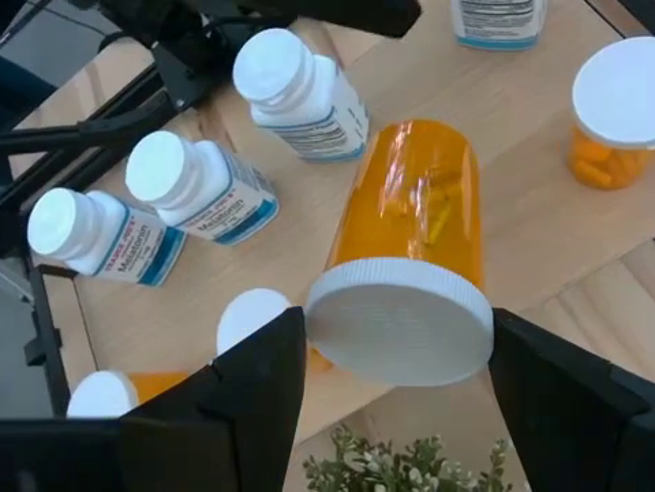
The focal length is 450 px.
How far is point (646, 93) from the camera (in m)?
0.175
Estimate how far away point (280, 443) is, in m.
0.082
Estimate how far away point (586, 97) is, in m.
0.183
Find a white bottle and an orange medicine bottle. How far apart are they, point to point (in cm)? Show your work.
White bottle: at (298, 90), depth: about 22.1 cm
Orange medicine bottle: at (397, 308), depth: about 9.7 cm
Offset across the image: about 9.9 cm
Depth offset = 22.1 - 9.7 = 12.4 cm
Total distance = sqrt(offset across the image^2 + depth offset^2) = sqrt(9.9^2 + 12.4^2) = 15.9 cm
